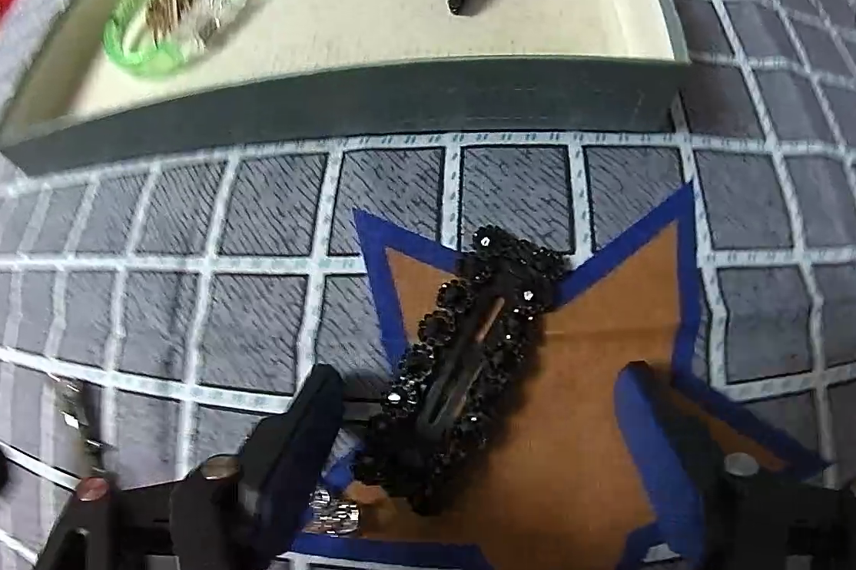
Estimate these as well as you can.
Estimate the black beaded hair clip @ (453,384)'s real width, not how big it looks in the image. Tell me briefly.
Best guess: 29 mm.
